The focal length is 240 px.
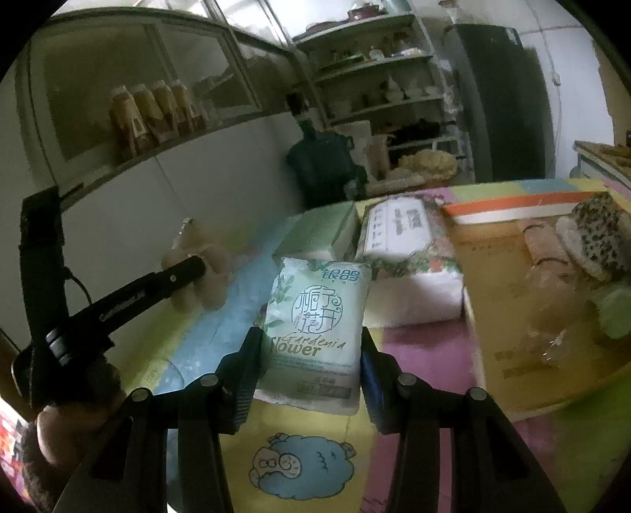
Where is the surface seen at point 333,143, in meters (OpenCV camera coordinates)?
(0.092, -0.498, 0.865)

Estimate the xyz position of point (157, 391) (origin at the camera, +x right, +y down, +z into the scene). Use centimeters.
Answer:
(-18.6, 14.9, 22.6)

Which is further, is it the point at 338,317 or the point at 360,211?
the point at 360,211

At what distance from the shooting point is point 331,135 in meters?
0.866

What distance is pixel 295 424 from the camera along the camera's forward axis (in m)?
0.153

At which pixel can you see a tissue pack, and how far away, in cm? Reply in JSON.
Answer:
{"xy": [315, 328], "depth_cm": 10.5}

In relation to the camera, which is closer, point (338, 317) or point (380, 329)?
point (338, 317)

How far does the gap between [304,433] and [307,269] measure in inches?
4.66

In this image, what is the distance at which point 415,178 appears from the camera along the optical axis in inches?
33.55

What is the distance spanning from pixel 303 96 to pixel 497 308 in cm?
100.3

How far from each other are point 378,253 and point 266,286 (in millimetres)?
176

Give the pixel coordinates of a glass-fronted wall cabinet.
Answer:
[98,72]

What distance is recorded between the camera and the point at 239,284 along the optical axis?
34.7 cm

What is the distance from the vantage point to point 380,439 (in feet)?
0.399

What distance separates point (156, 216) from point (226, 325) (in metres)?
0.293

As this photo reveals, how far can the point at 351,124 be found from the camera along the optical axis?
3.583 ft

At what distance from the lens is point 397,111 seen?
161.7 centimetres

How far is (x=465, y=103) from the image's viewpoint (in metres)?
1.287

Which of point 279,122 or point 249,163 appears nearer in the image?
point 249,163
